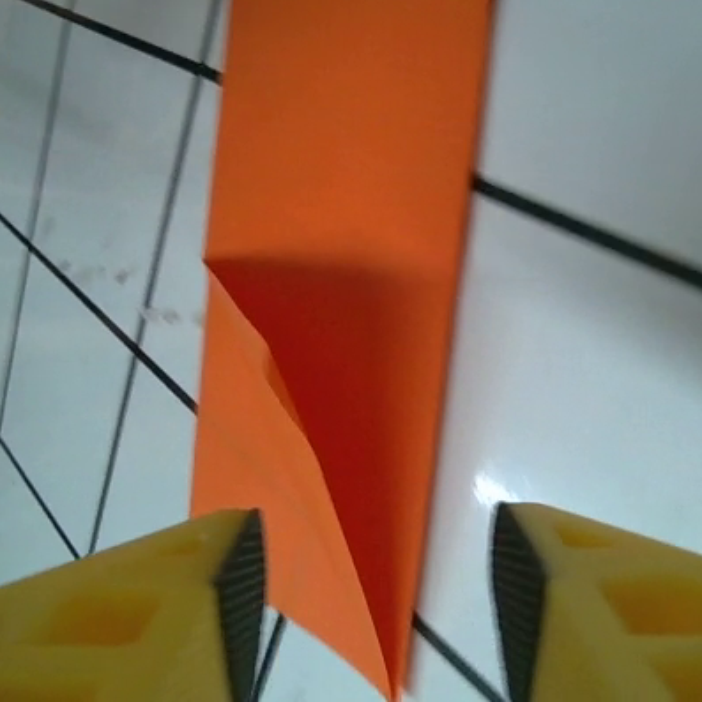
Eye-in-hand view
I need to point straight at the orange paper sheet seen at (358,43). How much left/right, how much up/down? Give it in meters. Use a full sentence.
Pointing the fingers straight at the orange paper sheet calls for a shift of 0.004 meters left and 0.049 meters up.

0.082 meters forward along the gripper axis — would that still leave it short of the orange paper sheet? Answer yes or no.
Yes.

